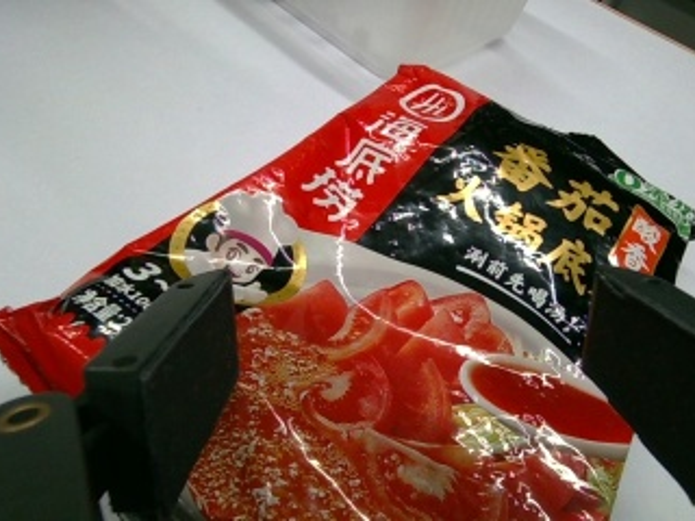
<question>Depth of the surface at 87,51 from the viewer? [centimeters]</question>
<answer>Somewhere near 23.3 cm.</answer>
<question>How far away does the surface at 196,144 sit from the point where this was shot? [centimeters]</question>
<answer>Maybe 20.7 cm.</answer>
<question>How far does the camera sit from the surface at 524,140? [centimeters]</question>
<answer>Roughly 17.9 cm from the viewpoint.</answer>
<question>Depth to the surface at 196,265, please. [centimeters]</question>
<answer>It's 13.4 cm away.</answer>
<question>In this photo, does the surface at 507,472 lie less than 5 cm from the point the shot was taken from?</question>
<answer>no</answer>
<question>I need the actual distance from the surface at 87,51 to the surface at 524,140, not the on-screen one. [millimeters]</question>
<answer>Best guess: 208 mm.</answer>
